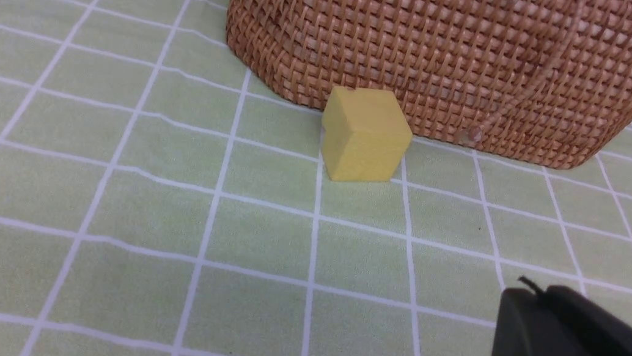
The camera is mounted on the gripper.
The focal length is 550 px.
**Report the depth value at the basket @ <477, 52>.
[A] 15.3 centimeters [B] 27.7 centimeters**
[B]

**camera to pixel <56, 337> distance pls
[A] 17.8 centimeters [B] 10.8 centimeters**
[A]

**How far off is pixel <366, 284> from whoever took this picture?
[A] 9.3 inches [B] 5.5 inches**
[A]

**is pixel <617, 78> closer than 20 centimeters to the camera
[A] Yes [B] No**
[B]

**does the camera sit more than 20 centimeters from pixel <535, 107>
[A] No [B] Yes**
[B]

